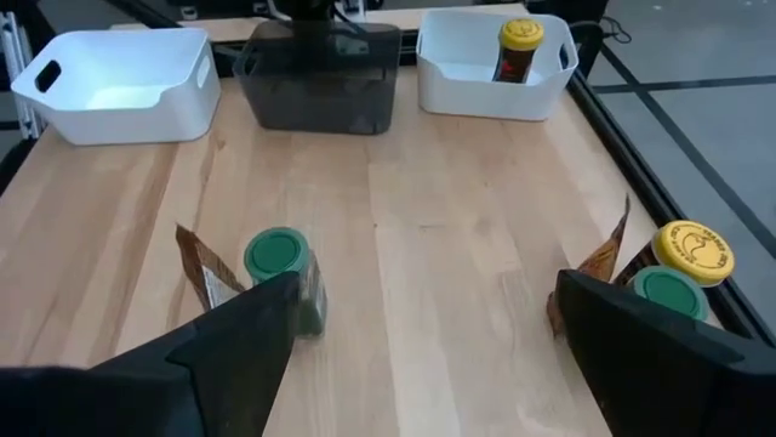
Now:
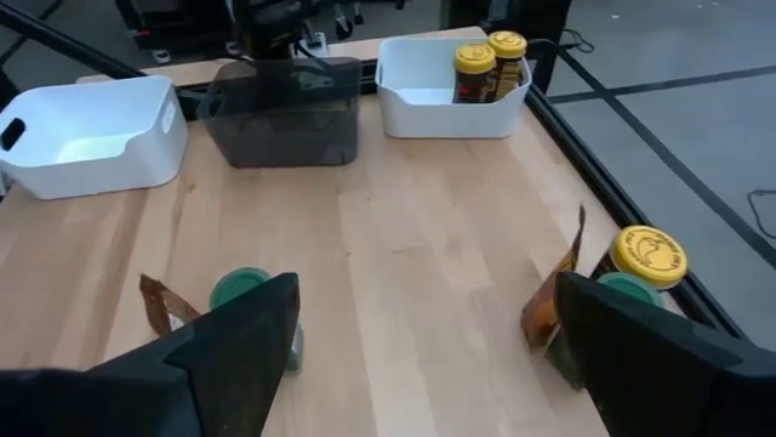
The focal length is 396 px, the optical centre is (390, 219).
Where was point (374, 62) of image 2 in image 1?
[415, 32]
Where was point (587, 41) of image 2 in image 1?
[625, 32]
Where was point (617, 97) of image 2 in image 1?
[650, 93]
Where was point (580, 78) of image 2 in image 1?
[614, 69]
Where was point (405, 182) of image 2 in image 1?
[437, 158]
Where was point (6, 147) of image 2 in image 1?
[42, 89]
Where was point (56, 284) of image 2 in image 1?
[86, 229]
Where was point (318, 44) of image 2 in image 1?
[355, 9]
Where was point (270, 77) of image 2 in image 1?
[307, 39]
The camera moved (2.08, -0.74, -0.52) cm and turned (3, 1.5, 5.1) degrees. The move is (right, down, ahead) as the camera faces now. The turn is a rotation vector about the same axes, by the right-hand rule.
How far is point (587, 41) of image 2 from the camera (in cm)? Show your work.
Match in image 1: (625, 32)
Lens distortion: small
Without the rotation = (625, 32) rotated by (-3, -1.5, -5.1) degrees = (590, 40)
Disparity in x = 590 - 587 = 3 px, too small to triangulate
Estimated depth ≈ 253.3 cm
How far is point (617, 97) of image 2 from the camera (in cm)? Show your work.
Match in image 1: (650, 93)
Lens distortion: small
Without the rotation = (650, 93) rotated by (-3, -1.5, -5.1) degrees = (621, 96)
Disparity in x = 621 - 617 = 4 px, too small to triangulate
Estimated depth ≈ 209.0 cm
